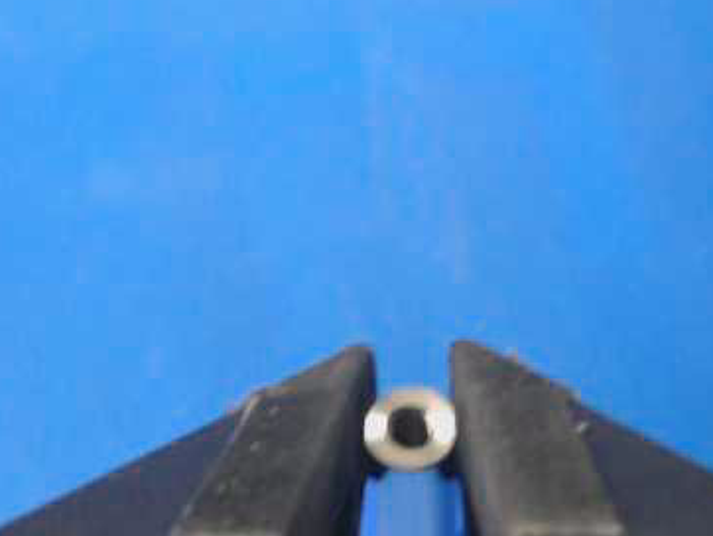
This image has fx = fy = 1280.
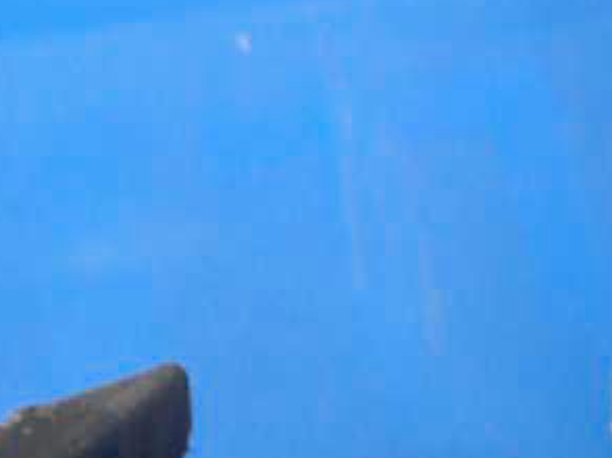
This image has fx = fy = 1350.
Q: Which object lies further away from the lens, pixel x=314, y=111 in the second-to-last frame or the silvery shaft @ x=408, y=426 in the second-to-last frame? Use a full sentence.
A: Between pixel x=314, y=111 in the second-to-last frame and the silvery shaft @ x=408, y=426 in the second-to-last frame, the greater distance from the camera belongs to pixel x=314, y=111 in the second-to-last frame.
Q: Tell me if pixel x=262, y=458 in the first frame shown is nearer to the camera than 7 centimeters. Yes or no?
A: no
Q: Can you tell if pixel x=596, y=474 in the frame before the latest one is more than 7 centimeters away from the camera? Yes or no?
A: yes
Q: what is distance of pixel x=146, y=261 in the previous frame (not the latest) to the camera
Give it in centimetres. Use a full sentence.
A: The distance from the camera to pixel x=146, y=261 in the previous frame (not the latest) comes out to 28.0 centimeters.
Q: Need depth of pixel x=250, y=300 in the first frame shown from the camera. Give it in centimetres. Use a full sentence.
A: From where the picture was taken, pixel x=250, y=300 in the first frame shown is about 27.4 centimeters away.
